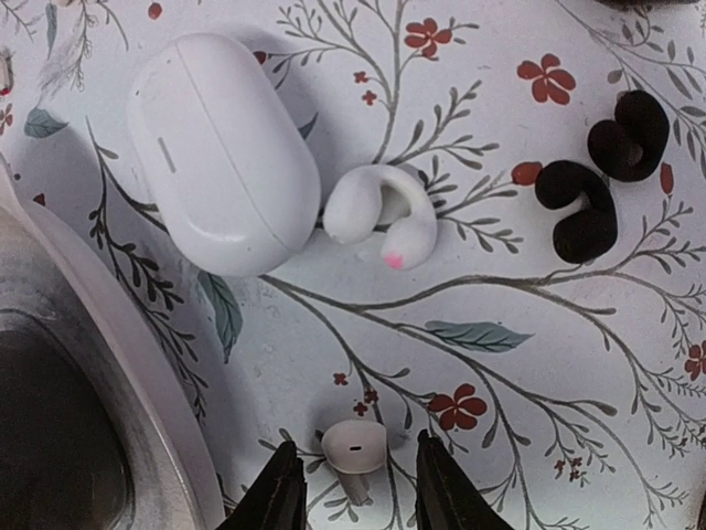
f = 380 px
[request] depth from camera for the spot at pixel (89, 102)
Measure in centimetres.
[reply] 10.3 centimetres.
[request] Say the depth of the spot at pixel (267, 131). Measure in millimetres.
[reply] About 77 millimetres from the camera.
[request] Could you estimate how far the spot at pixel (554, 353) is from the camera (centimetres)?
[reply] 9.3 centimetres or so.
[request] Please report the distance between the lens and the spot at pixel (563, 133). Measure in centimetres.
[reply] Close to 8.8 centimetres.
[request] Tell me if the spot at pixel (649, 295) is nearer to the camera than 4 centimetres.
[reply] Nope.
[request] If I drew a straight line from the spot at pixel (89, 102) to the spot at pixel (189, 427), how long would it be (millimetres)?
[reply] That's roughly 114 millimetres.
